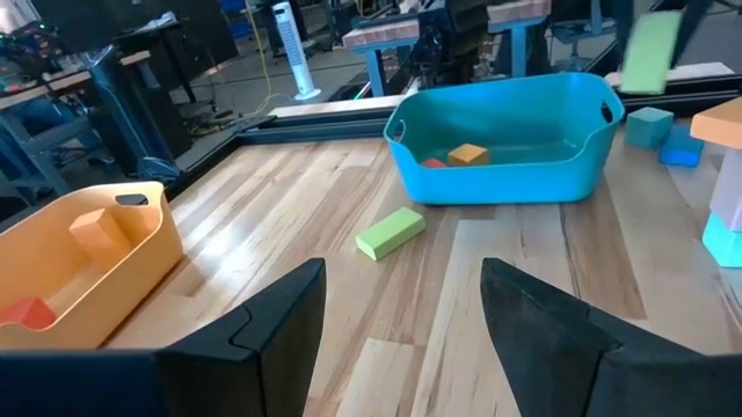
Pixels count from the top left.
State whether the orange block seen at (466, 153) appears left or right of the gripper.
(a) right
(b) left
a

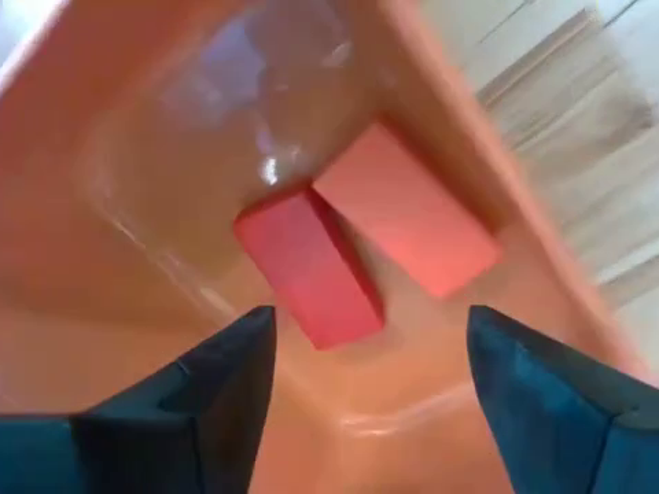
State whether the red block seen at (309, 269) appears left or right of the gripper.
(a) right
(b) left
b

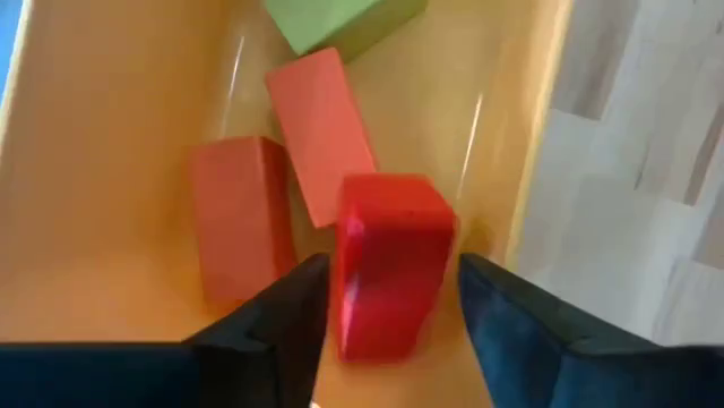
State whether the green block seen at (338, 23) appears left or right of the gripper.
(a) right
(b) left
b

